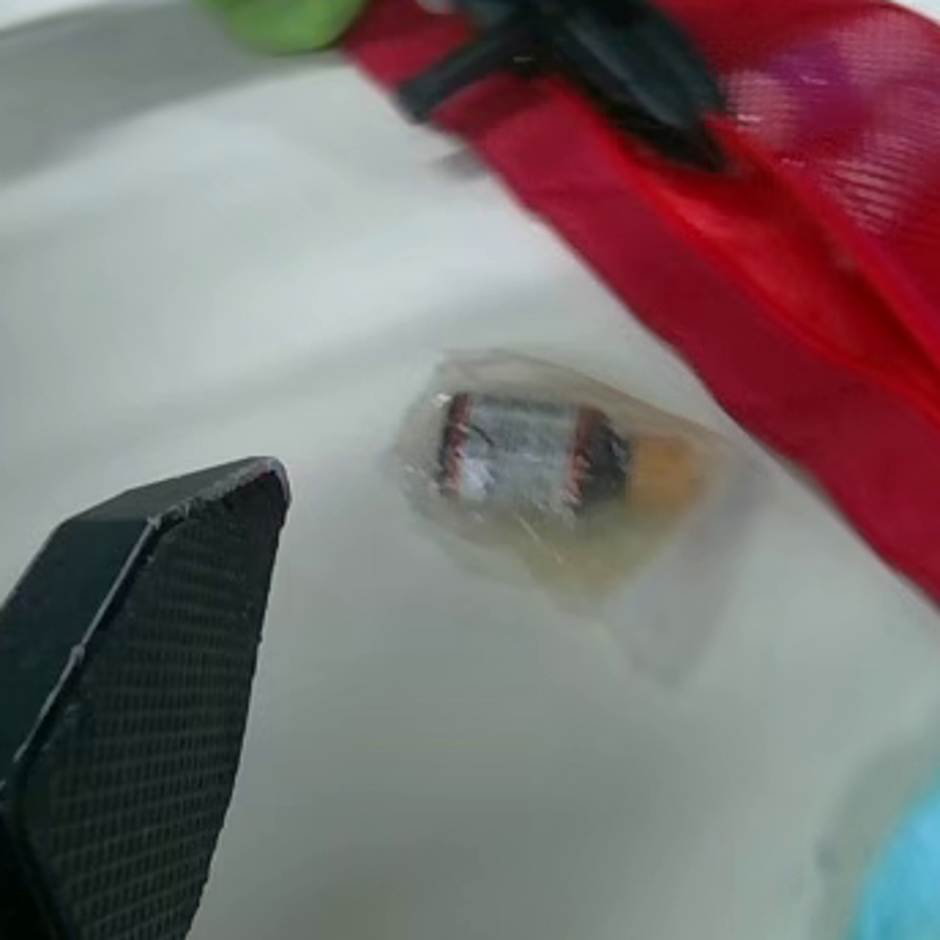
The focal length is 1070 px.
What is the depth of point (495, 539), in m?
0.256
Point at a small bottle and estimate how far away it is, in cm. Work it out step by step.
Pixel: (539, 460)
Endpoints: (438, 445), (697, 482)
Size in pixels = sqrt((697 - 438)^2 + (482 - 445)^2) = 262 px
Physical size ≈ 6.5 cm
Depth = focal length * physical size / size in pixels = 1070 * 6.5 / 262 = 26.5 cm
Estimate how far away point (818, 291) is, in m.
0.295
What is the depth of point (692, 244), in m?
0.311
